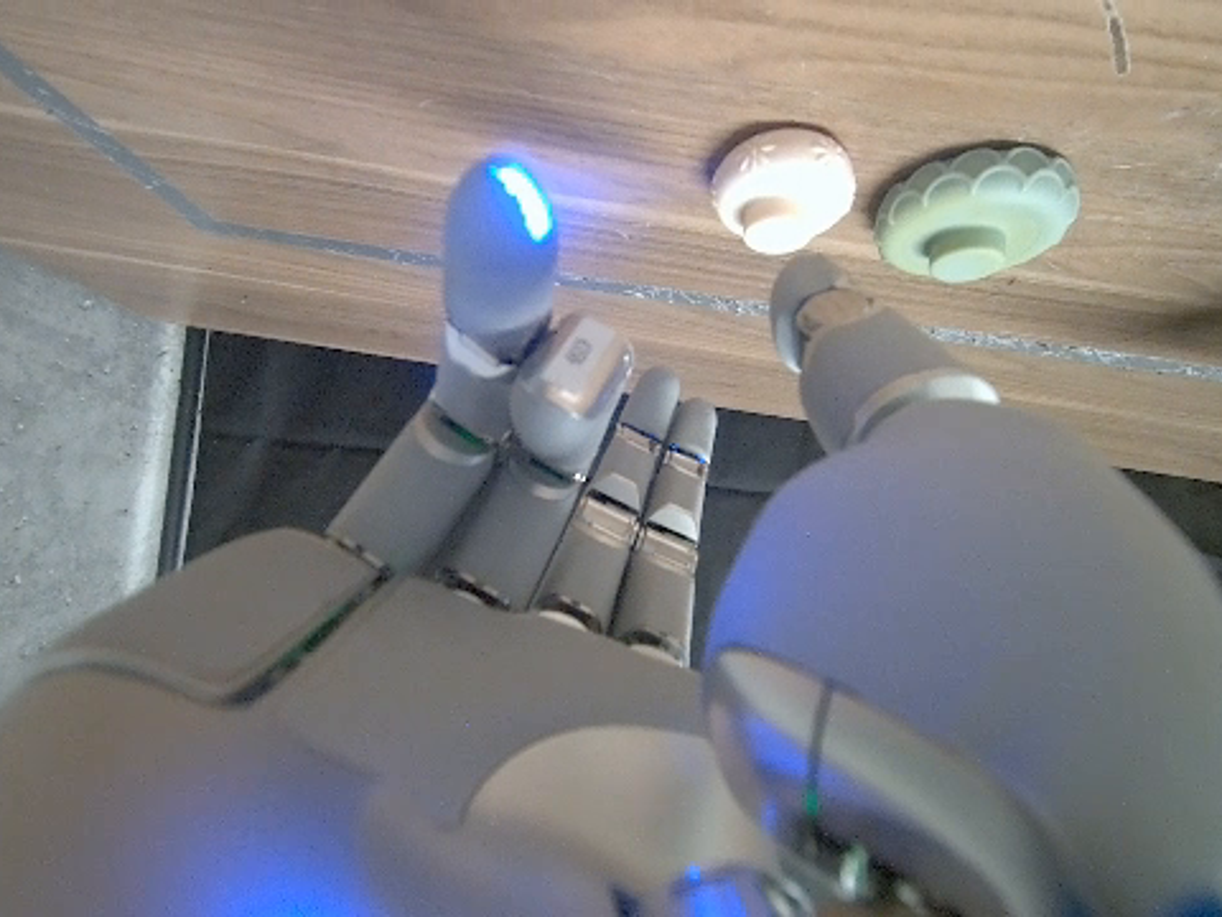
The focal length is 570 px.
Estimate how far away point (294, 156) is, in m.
0.247
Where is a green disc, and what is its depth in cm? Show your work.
Pixel: (976, 215)
Edges: (959, 155), (994, 272)
Apparent span = √((994 - 959)² + (272 - 155)²) = 122 px
Actual span ≈ 4.5 cm
Depth = focal length · actual span / apparent span = 570 · 4.5 / 122 = 21.0 cm
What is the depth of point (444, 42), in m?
0.176
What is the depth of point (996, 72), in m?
0.159
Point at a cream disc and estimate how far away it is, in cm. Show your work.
Pixel: (782, 187)
Edges: (747, 139), (821, 233)
Apparent span = √((821 - 747)² + (233 - 139)²) = 120 px
Actual span ≈ 4.2 cm
Depth = focal length · actual span / apparent span = 570 · 4.2 / 120 = 19.9 cm
